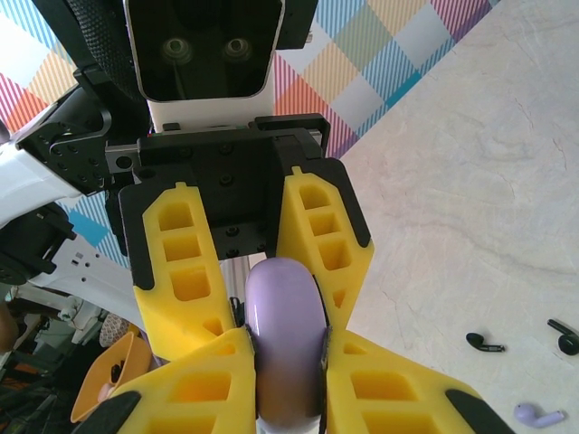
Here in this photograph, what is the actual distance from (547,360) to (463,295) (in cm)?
9.7

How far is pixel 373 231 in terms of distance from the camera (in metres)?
0.543

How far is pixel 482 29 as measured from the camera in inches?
24.35

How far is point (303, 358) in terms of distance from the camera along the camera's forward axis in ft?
0.268

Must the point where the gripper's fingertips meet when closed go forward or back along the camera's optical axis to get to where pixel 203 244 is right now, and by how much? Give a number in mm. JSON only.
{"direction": "forward", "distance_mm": 20}

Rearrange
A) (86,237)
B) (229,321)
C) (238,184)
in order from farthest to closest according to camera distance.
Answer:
(86,237), (238,184), (229,321)

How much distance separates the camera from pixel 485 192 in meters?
0.435

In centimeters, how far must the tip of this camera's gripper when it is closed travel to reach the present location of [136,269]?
5.1

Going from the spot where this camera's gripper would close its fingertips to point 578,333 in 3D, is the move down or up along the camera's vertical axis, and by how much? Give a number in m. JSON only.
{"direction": "down", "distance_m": 0.061}

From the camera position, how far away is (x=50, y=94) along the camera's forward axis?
0.628 metres

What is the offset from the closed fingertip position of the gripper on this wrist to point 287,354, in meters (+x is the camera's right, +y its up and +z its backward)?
(-0.001, 0.004, 0.012)

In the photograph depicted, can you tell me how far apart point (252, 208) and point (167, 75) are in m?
0.069

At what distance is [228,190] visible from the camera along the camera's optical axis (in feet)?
0.500

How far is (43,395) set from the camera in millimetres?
3148

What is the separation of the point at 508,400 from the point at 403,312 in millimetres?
141

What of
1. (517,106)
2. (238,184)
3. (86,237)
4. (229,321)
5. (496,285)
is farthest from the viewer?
(86,237)

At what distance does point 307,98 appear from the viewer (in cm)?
71.8

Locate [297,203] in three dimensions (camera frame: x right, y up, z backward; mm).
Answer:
(4, 5, -129)

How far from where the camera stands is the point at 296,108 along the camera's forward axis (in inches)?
28.57

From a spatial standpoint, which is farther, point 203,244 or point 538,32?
point 538,32

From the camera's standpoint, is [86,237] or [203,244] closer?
[203,244]

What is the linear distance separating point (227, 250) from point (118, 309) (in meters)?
0.446

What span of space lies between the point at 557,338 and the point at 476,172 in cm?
22.8

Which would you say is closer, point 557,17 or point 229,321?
point 229,321

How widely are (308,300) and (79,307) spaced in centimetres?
151.0

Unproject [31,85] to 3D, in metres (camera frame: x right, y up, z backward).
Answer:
(-0.444, 0.233, -0.616)

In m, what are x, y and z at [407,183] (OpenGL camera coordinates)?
(0.188, 0.053, -0.545)
